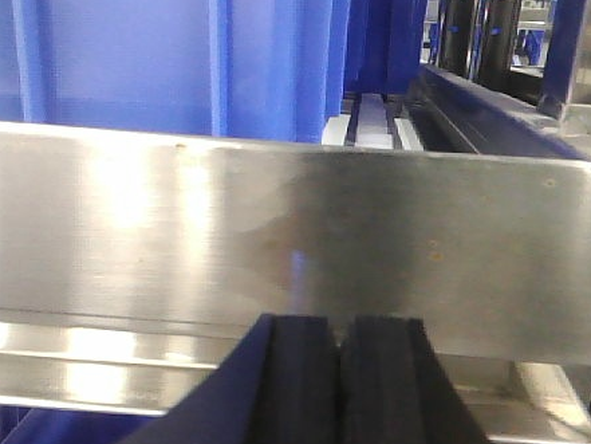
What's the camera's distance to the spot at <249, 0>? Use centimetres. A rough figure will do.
22 centimetres from the camera.

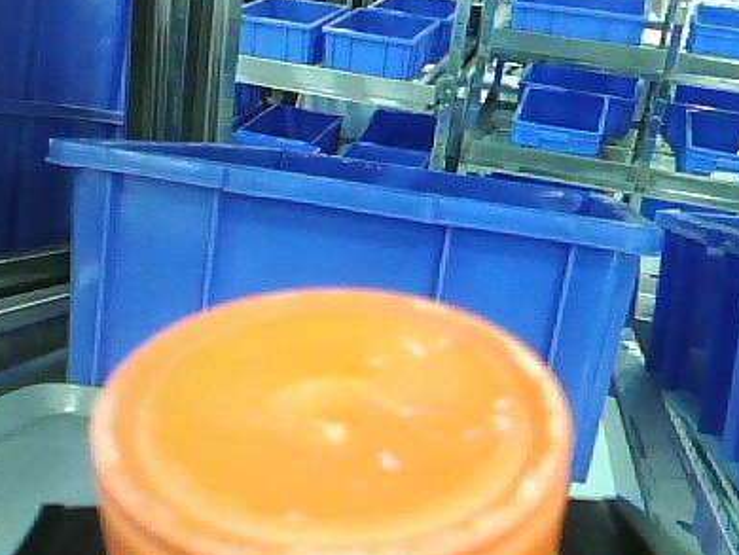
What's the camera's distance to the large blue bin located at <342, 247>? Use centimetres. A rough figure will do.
55 centimetres from the camera.

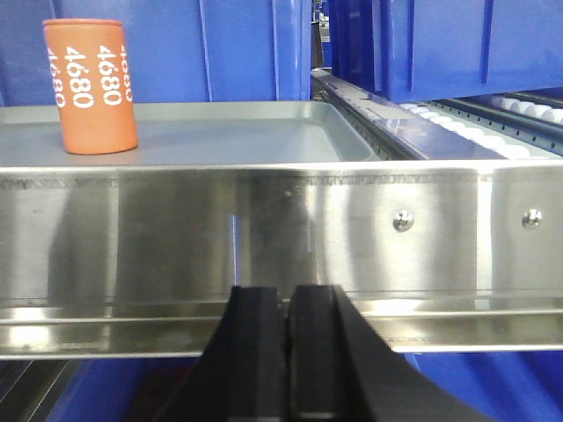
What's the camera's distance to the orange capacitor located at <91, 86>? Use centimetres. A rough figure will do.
27 centimetres from the camera.

